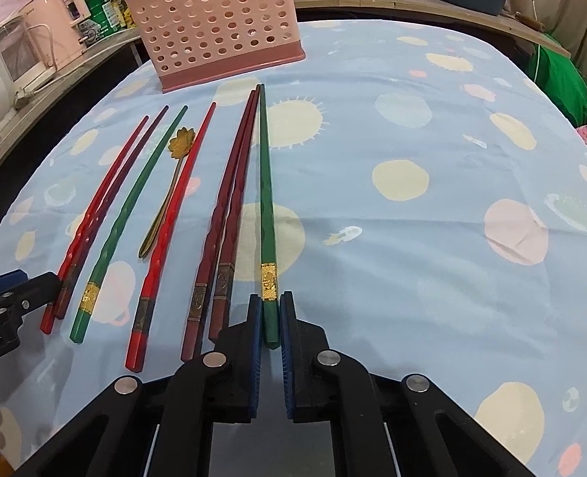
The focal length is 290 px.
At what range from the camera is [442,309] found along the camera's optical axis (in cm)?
11.6

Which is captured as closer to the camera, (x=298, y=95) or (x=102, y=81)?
(x=298, y=95)

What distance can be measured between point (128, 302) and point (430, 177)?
0.636ft

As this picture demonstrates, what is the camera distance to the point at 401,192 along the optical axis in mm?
157

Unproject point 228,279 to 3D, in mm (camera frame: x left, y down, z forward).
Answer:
(32, 21, 140)

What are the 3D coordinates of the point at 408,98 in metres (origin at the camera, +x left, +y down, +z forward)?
(-0.100, -0.118, 0.211)

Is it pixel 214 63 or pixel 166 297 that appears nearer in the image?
pixel 166 297

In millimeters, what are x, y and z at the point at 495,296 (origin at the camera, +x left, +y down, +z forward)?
(-99, 28, 113)

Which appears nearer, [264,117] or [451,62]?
[264,117]

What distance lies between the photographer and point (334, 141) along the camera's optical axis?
19.1 cm

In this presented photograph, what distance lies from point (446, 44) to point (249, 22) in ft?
0.941

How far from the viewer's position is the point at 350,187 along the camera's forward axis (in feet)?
0.540

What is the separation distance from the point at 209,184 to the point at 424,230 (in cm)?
13.7

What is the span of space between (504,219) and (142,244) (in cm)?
22.0

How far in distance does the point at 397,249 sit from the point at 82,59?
0.709 metres

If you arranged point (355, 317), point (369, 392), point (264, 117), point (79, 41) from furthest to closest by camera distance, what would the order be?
point (79, 41) → point (264, 117) → point (355, 317) → point (369, 392)

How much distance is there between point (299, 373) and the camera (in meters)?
0.070

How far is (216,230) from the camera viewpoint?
0.519 ft

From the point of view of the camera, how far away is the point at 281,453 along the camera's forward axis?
3.61 inches

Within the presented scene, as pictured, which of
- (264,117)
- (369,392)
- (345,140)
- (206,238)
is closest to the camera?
(369,392)

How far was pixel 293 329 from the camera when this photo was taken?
8.9 centimetres

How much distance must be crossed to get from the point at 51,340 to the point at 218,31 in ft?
1.091

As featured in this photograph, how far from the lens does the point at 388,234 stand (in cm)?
14.3
